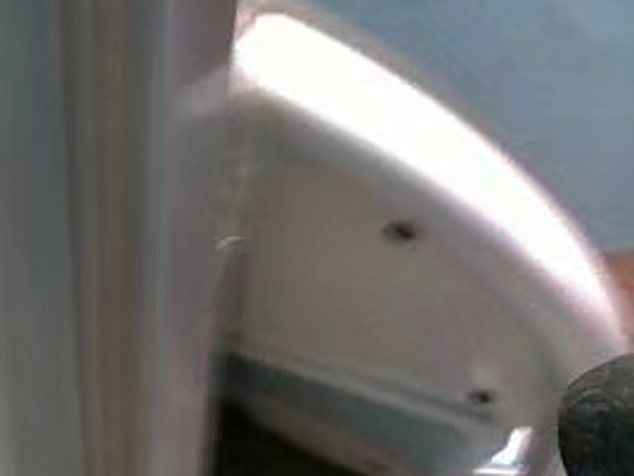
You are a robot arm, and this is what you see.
The photo places pixel (490, 266) at a depth of 10.9 inches.
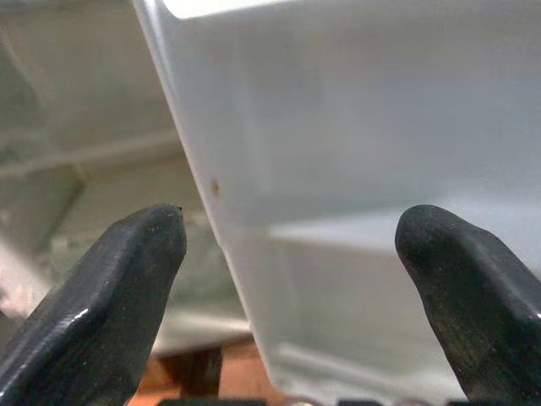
The photo places pixel (122, 242) at a depth of 2.8 inches.
